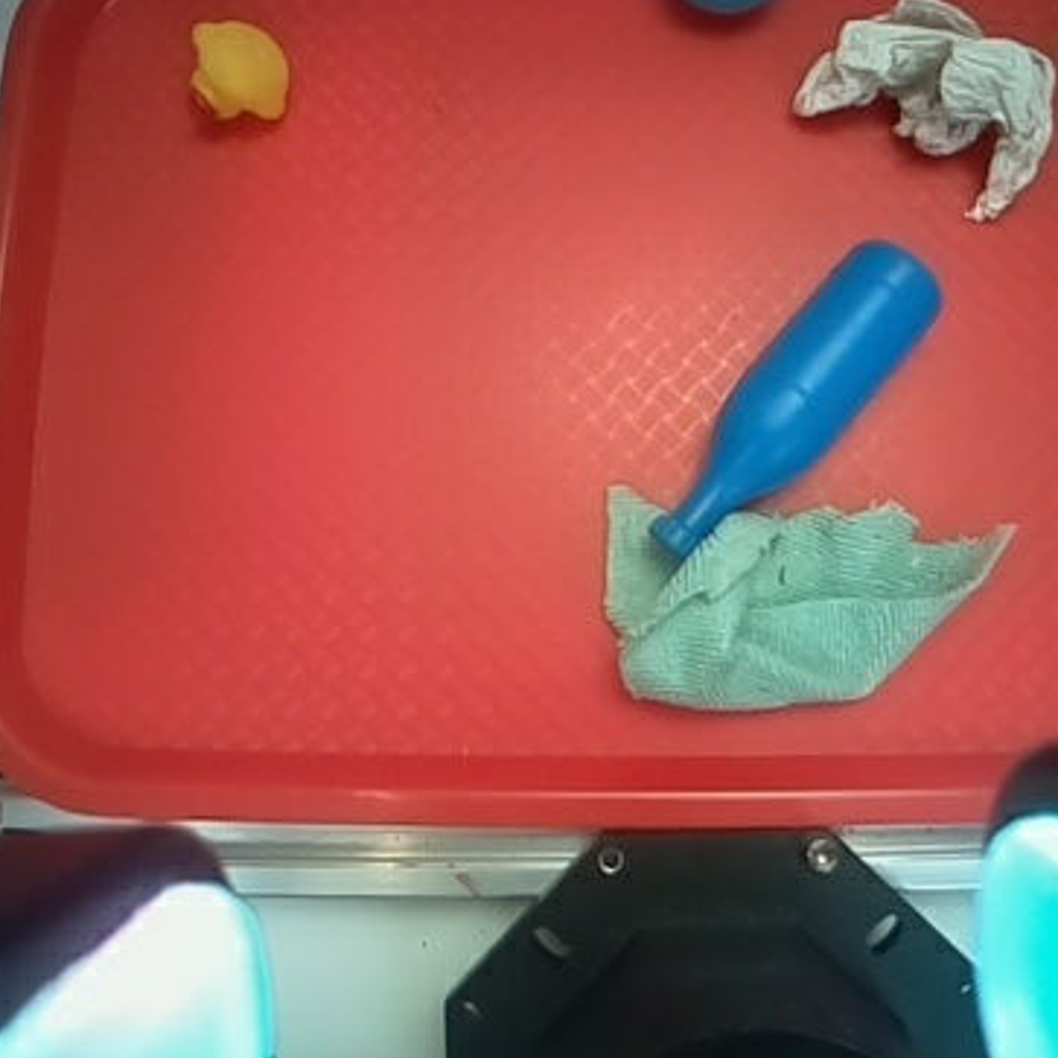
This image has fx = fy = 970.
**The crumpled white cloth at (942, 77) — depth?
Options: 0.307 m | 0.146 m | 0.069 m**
0.307 m

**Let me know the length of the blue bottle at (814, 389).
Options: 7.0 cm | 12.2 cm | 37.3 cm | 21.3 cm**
12.2 cm

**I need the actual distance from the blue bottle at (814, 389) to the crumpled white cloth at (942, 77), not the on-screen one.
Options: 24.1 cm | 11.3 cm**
11.3 cm

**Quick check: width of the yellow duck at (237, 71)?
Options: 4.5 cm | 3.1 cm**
3.1 cm

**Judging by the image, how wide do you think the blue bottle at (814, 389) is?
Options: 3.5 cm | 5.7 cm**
3.5 cm

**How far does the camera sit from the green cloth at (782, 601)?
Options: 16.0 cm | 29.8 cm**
29.8 cm

